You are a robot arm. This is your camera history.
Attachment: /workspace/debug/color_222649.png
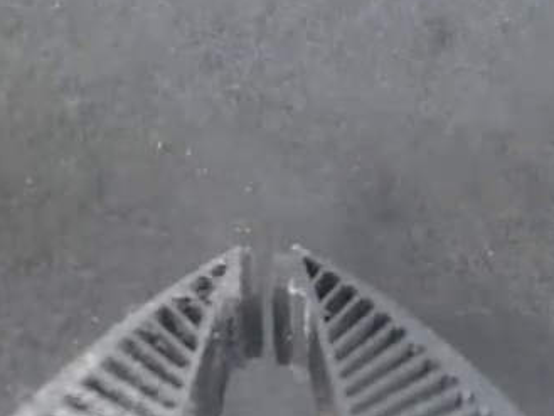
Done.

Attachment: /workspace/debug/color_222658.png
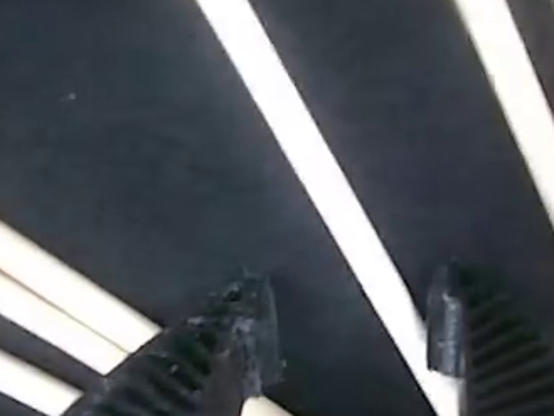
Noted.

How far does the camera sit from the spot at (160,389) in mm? 100
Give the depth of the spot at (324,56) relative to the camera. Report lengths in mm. 100
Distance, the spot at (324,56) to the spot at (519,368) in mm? 48
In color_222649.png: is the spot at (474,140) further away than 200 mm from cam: no
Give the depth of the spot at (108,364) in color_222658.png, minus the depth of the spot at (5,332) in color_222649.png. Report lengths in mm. -42
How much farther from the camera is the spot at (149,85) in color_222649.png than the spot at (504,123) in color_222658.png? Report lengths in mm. 80
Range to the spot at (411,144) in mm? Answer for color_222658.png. 105
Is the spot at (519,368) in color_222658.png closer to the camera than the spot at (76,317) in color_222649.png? yes
